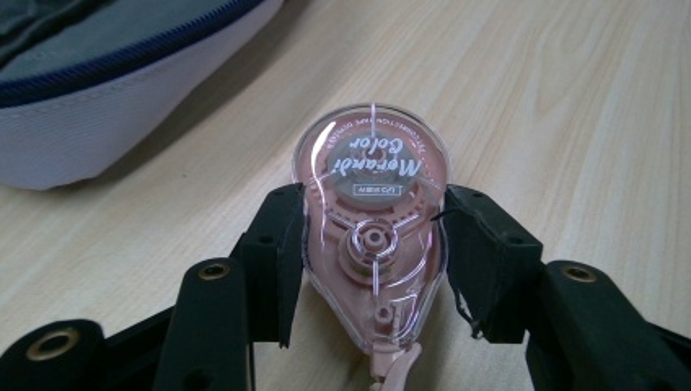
Which is nearer to us in this shot, point (25, 30) or the pencil case @ (105, 90)?
The pencil case @ (105, 90), it seems.
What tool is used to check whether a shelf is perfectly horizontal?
A spirit level
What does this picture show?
A black two-fingered gripper is at a pink see-through correction tape dispenser above a light wood-grain surface, with part of a zippered fabric case at the upper left.
Let me know the depth of point (638, 93). (Unit: cm)
Roughly 16.4 centimeters.
Report the depth value at point (636, 261). (Unit: cm)
Point (636, 261) sits about 12.2 centimeters away.
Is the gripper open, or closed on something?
Closed on something
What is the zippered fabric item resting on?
A light wood-grain surface
